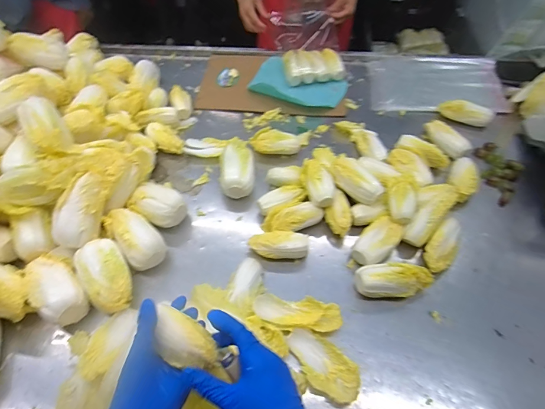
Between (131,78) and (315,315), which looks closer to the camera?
(315,315)

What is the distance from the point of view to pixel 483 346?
57.4 centimetres

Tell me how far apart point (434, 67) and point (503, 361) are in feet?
2.813

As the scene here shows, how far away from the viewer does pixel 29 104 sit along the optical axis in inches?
24.90

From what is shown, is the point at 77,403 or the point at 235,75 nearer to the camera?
the point at 77,403

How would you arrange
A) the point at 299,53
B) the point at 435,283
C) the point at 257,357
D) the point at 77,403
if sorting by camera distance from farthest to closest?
1. the point at 299,53
2. the point at 435,283
3. the point at 77,403
4. the point at 257,357

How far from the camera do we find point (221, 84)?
1.022 m

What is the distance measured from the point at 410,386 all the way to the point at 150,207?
541 mm

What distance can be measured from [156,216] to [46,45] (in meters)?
0.648

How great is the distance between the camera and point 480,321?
23.40 inches

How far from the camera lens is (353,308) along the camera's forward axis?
0.600 metres

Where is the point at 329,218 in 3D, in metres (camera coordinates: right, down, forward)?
(0.110, 0.029, 0.680)

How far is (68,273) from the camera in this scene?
0.562 meters

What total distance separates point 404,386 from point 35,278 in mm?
629

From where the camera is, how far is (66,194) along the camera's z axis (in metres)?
0.573

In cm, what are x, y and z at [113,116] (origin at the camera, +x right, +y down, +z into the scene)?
(-41.3, -22.9, 81.8)

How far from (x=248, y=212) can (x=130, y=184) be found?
0.846 ft

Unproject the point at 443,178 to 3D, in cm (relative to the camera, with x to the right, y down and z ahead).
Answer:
(37.7, -5.9, 78.7)

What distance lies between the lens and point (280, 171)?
2.443 ft

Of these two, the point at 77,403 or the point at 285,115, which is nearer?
the point at 77,403

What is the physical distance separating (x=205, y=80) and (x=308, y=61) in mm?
321

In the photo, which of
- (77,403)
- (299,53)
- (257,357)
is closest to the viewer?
(257,357)

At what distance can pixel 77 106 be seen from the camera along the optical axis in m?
0.740
